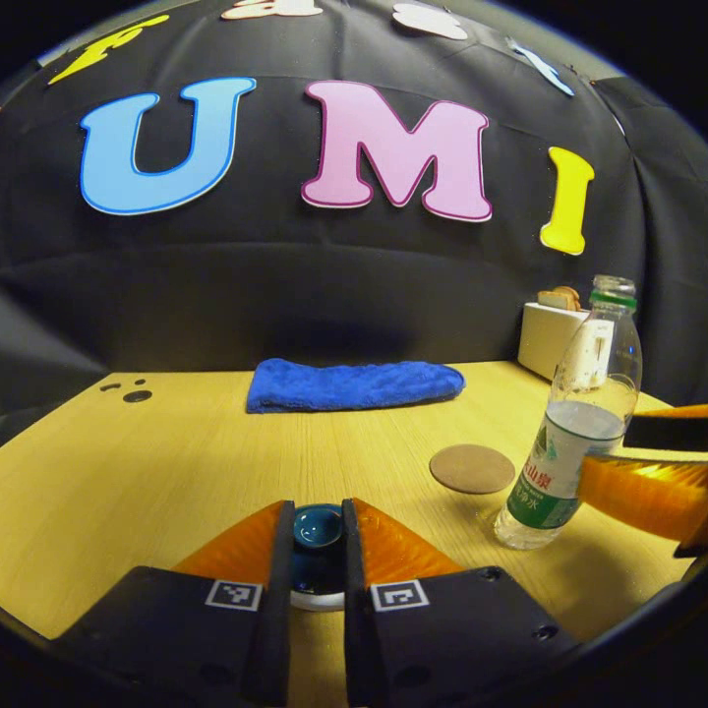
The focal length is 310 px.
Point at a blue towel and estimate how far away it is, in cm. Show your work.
Pixel: (291, 386)
Endpoints: (251, 386), (463, 379)
Size in pixels = √((463 - 251)² + (386 - 379)²) = 212 px
Real size ≈ 34.1 cm
Distance from the camera = focal length × real size / size in pixels = 310 × 34.1 / 212 = 49.9 cm
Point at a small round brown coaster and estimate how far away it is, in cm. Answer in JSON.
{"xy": [470, 468], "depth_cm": 28.7}
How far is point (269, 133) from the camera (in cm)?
39.6
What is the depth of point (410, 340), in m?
0.591
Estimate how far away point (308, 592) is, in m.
0.087
